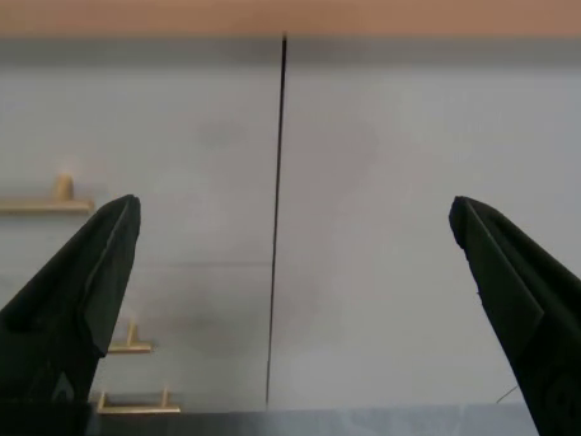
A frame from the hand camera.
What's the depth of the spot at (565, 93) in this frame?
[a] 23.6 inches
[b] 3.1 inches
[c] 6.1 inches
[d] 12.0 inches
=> d
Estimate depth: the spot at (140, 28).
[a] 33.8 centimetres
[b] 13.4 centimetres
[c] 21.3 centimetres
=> c
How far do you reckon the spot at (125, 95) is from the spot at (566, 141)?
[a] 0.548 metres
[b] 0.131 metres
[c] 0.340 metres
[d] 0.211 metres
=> c
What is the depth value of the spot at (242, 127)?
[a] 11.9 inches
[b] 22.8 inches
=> a
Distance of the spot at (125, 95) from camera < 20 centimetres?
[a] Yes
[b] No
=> b
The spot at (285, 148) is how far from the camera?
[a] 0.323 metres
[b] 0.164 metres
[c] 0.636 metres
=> a
